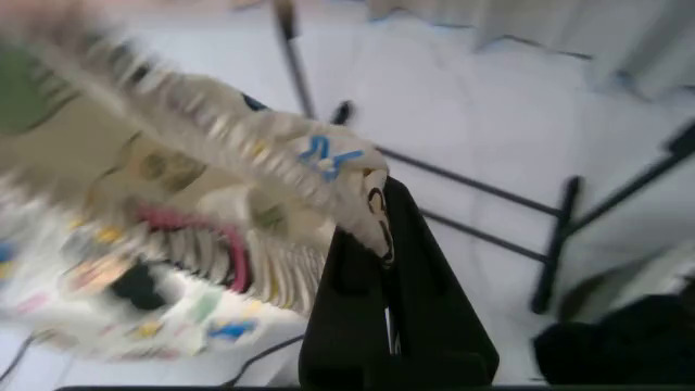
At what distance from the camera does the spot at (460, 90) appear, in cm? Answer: 113.2 cm
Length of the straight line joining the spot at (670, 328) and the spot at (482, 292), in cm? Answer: 46.7 cm
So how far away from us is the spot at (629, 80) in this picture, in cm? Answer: 106.1 cm
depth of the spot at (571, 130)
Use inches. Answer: 40.6 in
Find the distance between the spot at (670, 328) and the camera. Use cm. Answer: 43.1 cm
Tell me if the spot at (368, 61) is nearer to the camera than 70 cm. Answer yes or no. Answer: no
